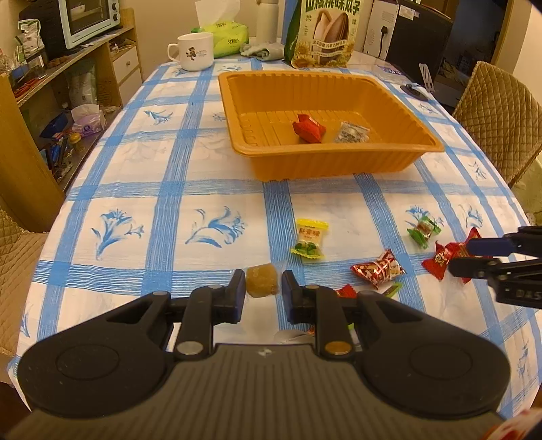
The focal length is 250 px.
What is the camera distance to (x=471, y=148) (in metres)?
0.413

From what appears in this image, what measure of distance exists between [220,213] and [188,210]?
0.112ft

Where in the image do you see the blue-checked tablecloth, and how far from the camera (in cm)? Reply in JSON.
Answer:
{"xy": [135, 190], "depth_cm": 26.9}

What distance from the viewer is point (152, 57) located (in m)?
1.100

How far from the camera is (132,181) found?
278mm

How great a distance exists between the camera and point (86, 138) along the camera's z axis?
81.3cm

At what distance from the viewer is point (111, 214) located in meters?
0.245

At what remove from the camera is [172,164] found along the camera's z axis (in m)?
0.299

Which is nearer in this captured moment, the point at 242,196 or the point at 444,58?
the point at 242,196

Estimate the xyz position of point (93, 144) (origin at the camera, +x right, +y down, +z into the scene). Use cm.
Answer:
(-69.1, -28.1, 82.6)

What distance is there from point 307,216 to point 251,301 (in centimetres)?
10.8

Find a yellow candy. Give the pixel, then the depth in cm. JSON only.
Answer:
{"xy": [308, 240], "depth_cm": 22.9}

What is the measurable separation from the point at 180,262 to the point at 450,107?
3.804 m

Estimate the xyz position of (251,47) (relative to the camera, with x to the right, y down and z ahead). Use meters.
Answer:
(-0.035, -0.442, 0.567)

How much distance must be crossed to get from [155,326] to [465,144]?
631mm

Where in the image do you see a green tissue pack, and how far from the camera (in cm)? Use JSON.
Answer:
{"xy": [225, 39], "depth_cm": 54.1}

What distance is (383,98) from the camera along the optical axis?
354 millimetres

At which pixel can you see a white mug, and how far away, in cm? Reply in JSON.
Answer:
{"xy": [194, 51], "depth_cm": 45.8}

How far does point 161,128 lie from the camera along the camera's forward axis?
0.350 metres

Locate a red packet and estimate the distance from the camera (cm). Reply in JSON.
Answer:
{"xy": [308, 129], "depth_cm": 31.6}

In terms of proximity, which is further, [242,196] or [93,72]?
[93,72]

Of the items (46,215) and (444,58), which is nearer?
(46,215)

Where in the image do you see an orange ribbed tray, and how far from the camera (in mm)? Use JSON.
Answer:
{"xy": [339, 166], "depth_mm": 281}
